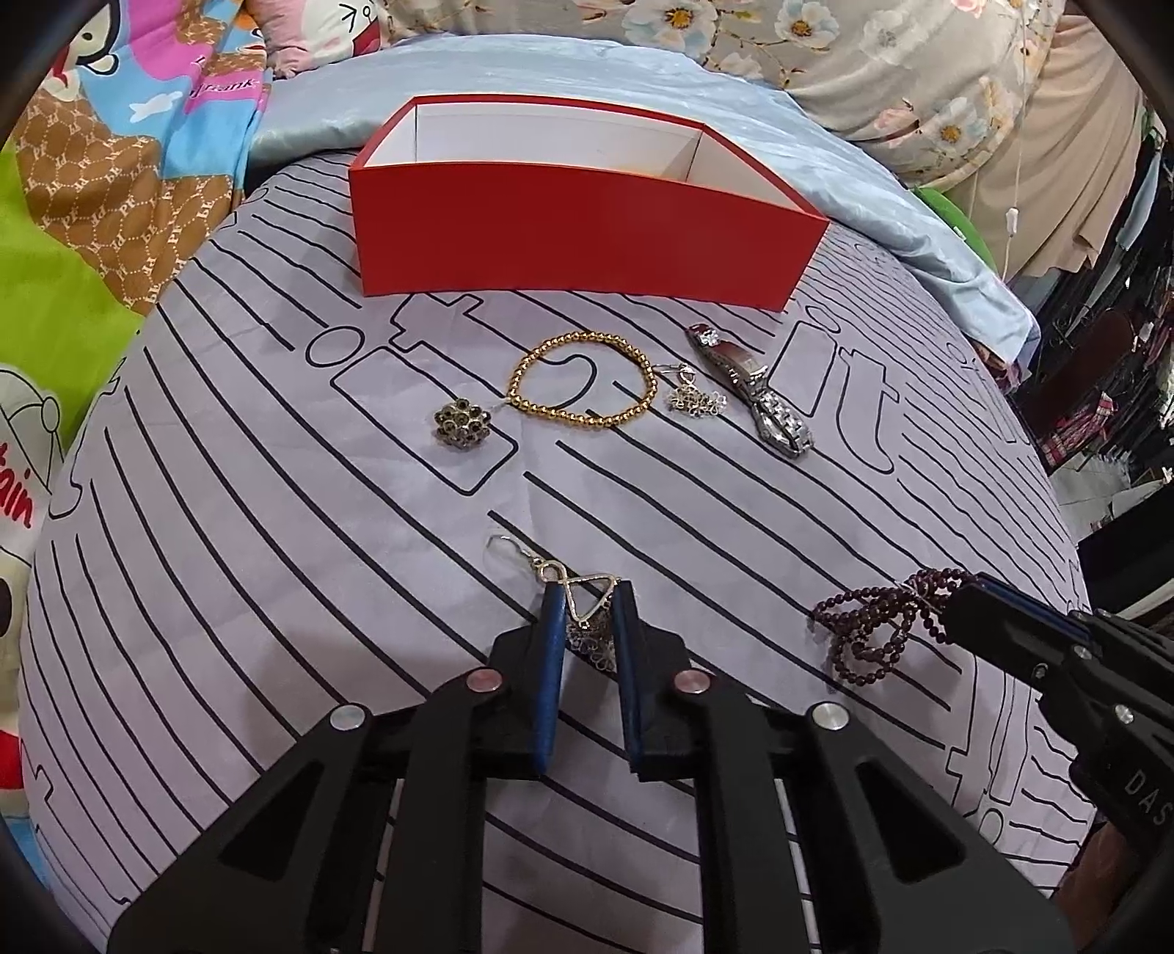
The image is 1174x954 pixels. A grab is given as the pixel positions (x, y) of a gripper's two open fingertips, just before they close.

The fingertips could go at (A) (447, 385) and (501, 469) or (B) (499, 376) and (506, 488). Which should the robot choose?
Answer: A

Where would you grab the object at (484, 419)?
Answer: [[448, 469], [475, 394]]

